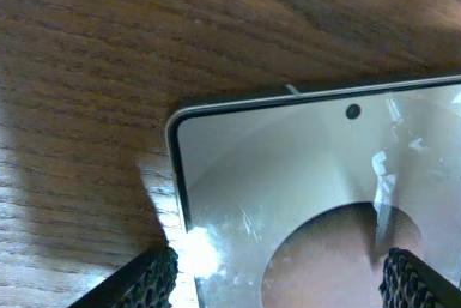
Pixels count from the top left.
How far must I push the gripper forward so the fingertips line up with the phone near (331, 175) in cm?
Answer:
0.6
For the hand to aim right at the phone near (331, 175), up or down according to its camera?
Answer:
up
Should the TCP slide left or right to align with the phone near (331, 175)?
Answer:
right
